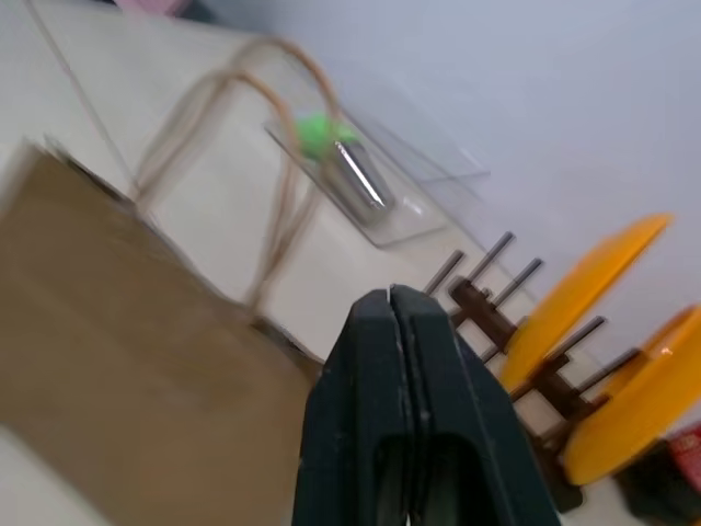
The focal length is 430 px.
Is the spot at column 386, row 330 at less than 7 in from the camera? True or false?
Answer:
true
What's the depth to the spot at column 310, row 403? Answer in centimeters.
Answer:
6.7
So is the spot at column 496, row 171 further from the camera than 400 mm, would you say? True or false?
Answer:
true
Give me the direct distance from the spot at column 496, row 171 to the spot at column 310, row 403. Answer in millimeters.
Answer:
547
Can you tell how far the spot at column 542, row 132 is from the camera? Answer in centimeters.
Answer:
52.1
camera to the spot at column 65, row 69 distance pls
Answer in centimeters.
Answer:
42.6
